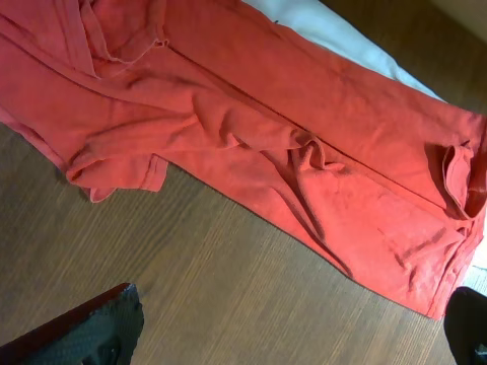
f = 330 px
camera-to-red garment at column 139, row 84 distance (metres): 0.272
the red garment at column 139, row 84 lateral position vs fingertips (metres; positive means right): -0.129
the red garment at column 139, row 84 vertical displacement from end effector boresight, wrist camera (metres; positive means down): -0.031
